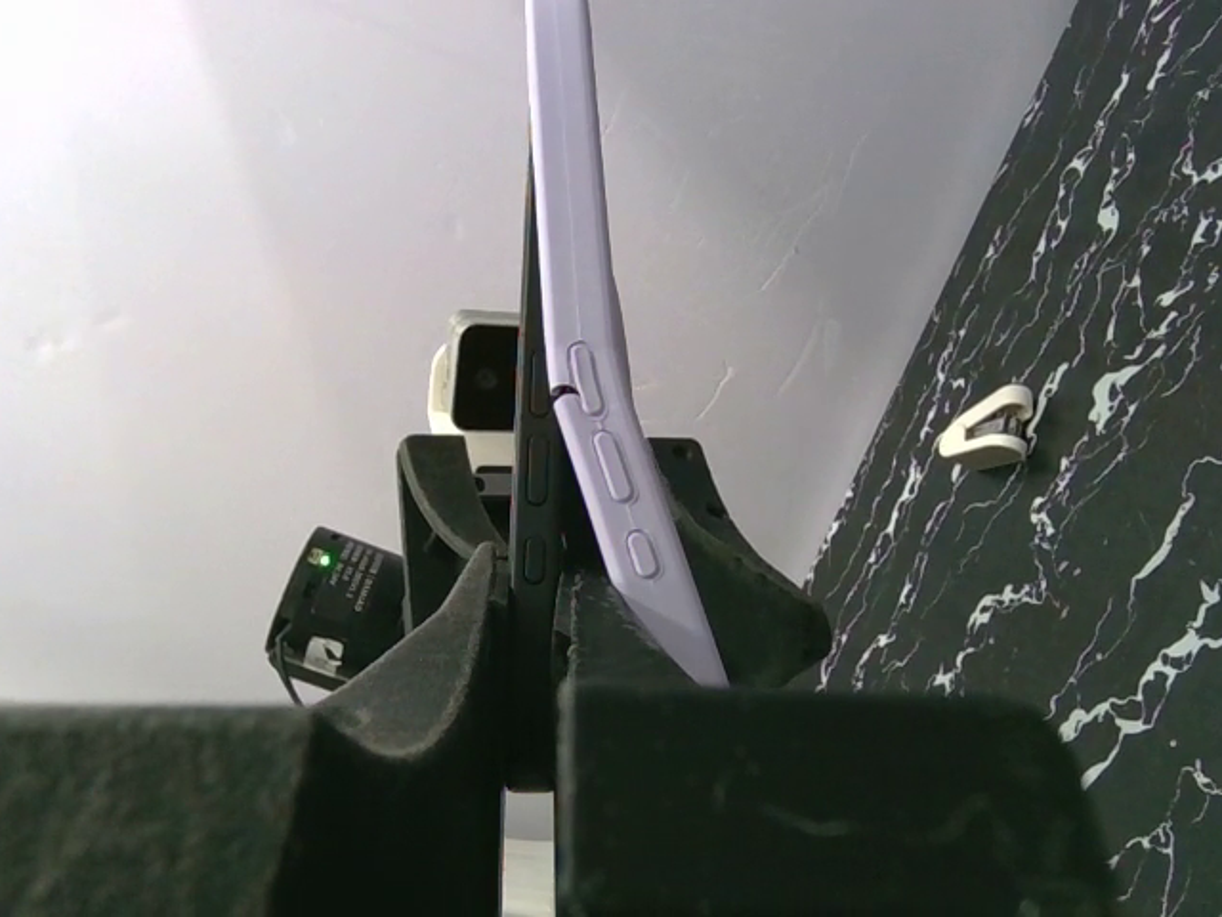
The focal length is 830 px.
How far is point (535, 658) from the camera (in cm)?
12.2
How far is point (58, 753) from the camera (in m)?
0.032
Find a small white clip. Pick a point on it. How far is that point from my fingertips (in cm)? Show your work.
Where the fingertips would meet: pixel (540, 565), depth ~ 14.9 cm
Small white clip: pixel (984, 444), depth ~ 53.8 cm
Forward = object depth - fingertip depth = 53.8 - 14.9 = 38.9 cm
Right of the fingertips ~ 26.9 cm
Down from the fingertips ~ -3.3 cm
Straight-line distance = sqrt(forward**2 + right**2 + down**2) = sqrt(38.9**2 + 26.9**2 + (-3.3)**2) = 47.4 cm
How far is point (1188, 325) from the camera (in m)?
0.441
